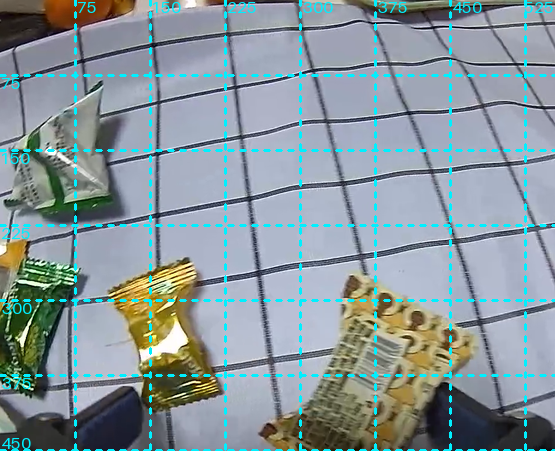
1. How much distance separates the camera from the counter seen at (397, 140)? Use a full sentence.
The counter seen at (397, 140) appears at a camera distance of 205 mm.
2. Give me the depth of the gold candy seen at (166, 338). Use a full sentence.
Along the camera's viewing axis, the gold candy seen at (166, 338) is 155 mm out.
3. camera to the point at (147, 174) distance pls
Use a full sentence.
Relative to the camera, the point at (147, 174) sits at a depth of 208 mm.
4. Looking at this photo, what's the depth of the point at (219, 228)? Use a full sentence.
The z-distance from the camera to the point at (219, 228) is 190 mm.
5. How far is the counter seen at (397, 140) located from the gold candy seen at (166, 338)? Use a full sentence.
The actual distance between the counter seen at (397, 140) and the gold candy seen at (166, 338) is close to 136 mm.
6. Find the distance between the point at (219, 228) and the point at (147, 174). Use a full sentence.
A string stretched from the point at (219, 228) to the point at (147, 174) would measure 49 mm.
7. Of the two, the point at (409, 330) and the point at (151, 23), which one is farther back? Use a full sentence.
Of the point at (409, 330) and the point at (151, 23), the one farther from the camera is the point at (151, 23).
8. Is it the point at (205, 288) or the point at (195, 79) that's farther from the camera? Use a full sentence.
For the point at (205, 288) versus the point at (195, 79), the deeper object is the point at (195, 79).
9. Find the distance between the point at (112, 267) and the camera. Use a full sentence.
In this image, the depth of the point at (112, 267) is roughly 185 mm.
